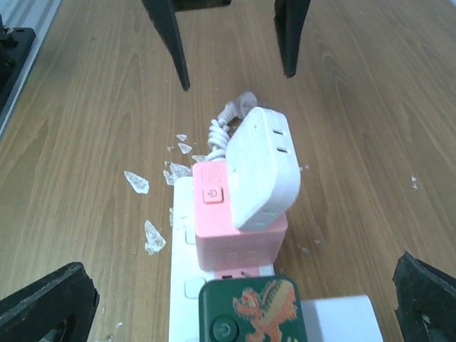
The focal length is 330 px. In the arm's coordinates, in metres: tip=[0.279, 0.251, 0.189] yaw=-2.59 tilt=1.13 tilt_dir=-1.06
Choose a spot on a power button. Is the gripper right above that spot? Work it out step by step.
Power button: at (223, 329)
Spot straight below the gripper: (232, 341)
Error right in the image ≈ -0.005 m
Error up in the image ≈ 0.005 m
Image right, in the arm's axes = (cos(yaw), sin(yaw)) = (cos(-2.59), sin(-2.59)) = (-0.852, -0.524)
Image up, in the arm's axes = (-sin(yaw), cos(yaw)) = (0.524, -0.852)
Move = error right × image right + error up × image up = -0.005 × (-0.852, -0.524) + 0.005 × (0.524, -0.852) = (0.007, -0.002) m
Goal = tip + move = (0.279, 0.251) + (0.007, -0.002) = (0.286, 0.249) m
Length of the move = √(0.007² + (-0.002)²) = 0.007 m
Lined up (within 0.02 m)? 0.007 < 0.02, so yes
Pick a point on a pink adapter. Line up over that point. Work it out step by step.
Pink adapter: at (229, 249)
Spot straight below the gripper: (232, 341)
Error right in the image ≈ -0.002 m
Error up in the image ≈ 0.060 m
Image right, in the arm's axes = (cos(yaw), sin(yaw)) = (cos(-2.59), sin(-2.59)) = (-0.852, -0.524)
Image up, in the arm's axes = (-sin(yaw), cos(yaw)) = (0.524, -0.852)
Move = error right × image right + error up × image up = -0.002 × (-0.852, -0.524) + 0.060 × (0.524, -0.852) = (0.033, -0.050) m
Goal = tip + move = (0.279, 0.251) + (0.033, -0.050) = (0.312, 0.201) m
Length of the move = √(0.033² + (-0.050)²) = 0.060 m
Lined up before moving (within 0.02 m)? 0.060 ≥ 0.02, so no
